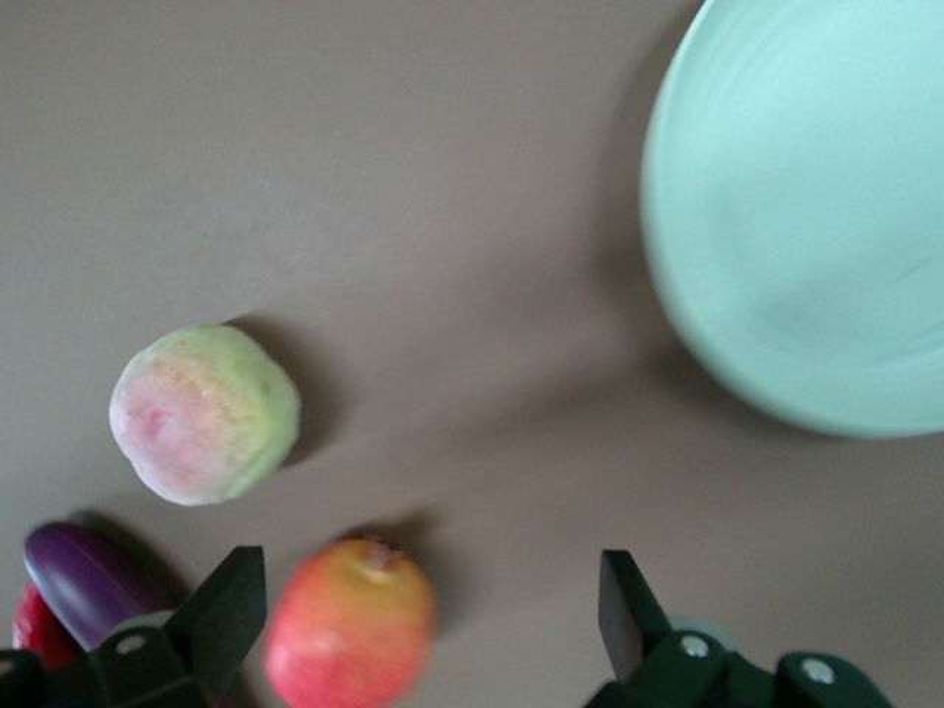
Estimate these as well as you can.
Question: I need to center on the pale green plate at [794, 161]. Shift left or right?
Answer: right

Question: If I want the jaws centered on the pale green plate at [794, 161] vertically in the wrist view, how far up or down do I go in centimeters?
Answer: up: 13.4

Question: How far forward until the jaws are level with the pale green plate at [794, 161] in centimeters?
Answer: 9.9

